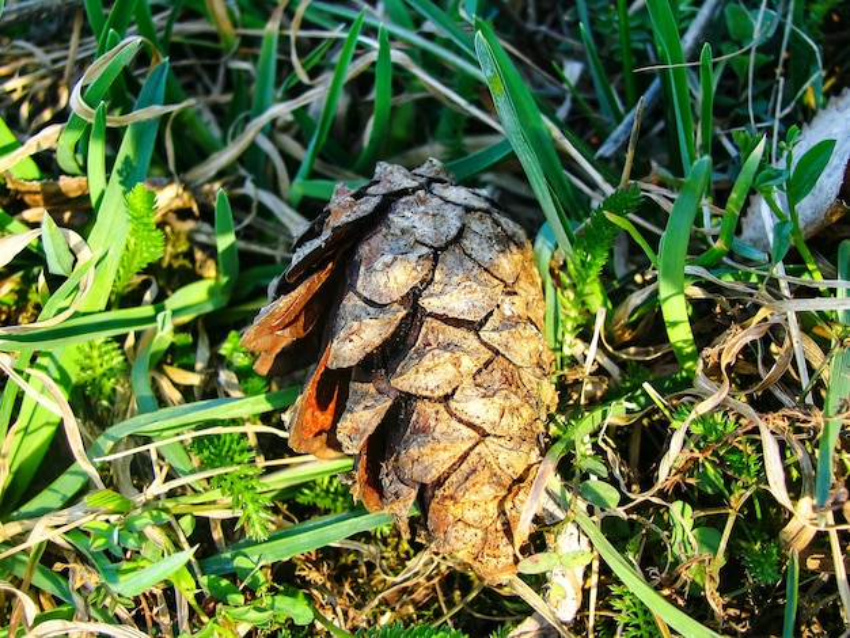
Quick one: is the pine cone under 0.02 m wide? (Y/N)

N

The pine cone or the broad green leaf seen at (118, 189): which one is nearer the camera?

pine cone

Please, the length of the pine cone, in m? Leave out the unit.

0.048

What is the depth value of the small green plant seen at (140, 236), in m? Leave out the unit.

0.152

